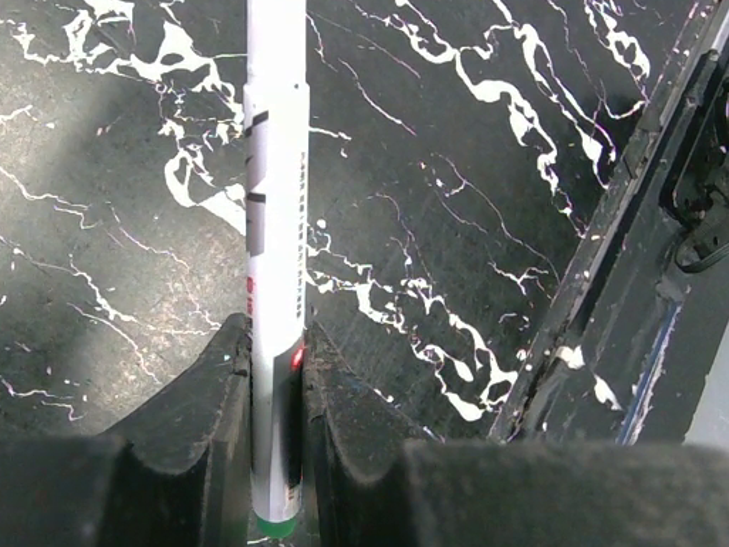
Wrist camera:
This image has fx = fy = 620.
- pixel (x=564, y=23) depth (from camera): 38 centimetres
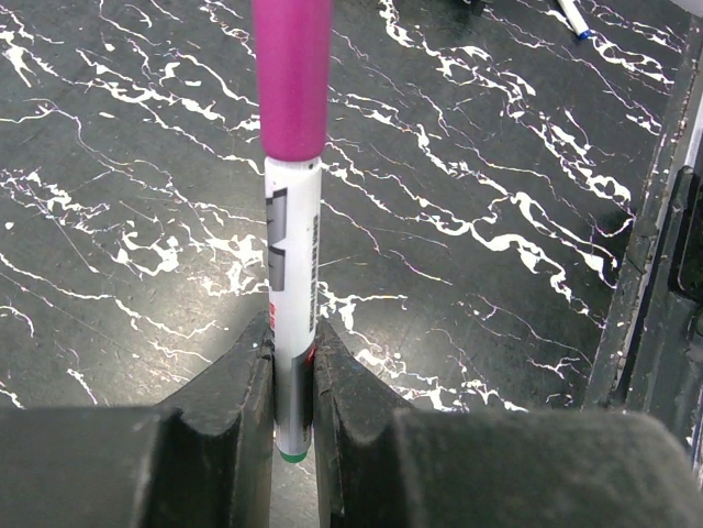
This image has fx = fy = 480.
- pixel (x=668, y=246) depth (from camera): 44 centimetres
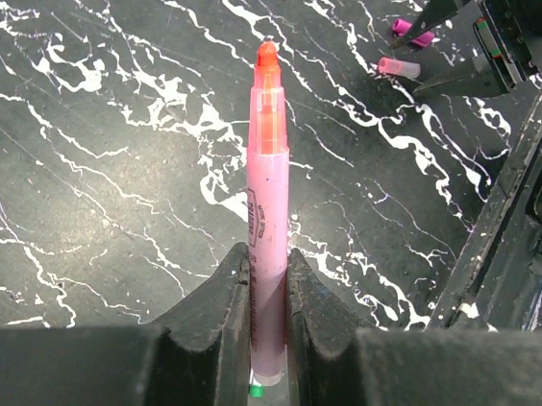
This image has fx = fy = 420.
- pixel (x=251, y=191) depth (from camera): 11 centimetres
